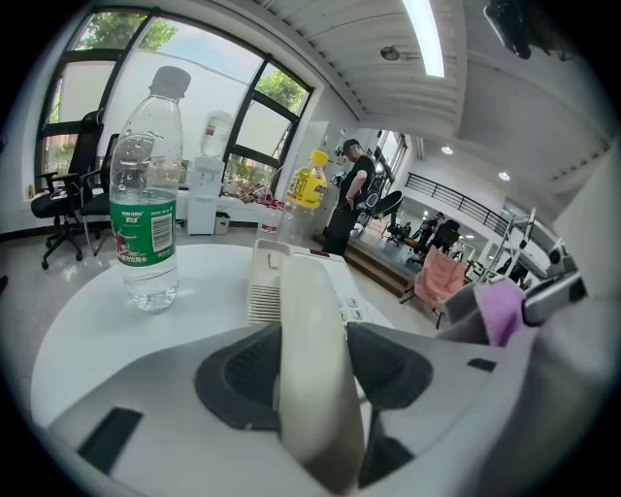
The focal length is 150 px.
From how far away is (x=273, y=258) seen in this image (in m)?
0.201

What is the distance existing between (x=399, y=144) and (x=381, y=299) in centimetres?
637.5

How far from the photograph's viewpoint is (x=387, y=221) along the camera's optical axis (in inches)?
209.98

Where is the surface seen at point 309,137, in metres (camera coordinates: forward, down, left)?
(1.895, -1.718, 0.044)

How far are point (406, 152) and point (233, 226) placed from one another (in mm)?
7561

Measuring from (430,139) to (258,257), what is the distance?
3.314m

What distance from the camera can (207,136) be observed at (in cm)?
102.3

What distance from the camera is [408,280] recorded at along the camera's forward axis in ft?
6.719

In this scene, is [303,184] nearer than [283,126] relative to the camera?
Yes

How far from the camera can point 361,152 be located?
1.402 meters

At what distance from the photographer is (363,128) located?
268.7 centimetres

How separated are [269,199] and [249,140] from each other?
0.967 metres

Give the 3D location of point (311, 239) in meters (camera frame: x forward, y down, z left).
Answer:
(2.721, -0.199, 0.000)

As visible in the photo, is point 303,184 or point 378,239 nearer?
point 303,184

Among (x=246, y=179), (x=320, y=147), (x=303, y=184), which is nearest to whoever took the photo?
(x=303, y=184)

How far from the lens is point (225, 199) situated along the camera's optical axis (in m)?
1.728

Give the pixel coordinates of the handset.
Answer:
(310, 359)

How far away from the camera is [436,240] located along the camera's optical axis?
2.209 metres
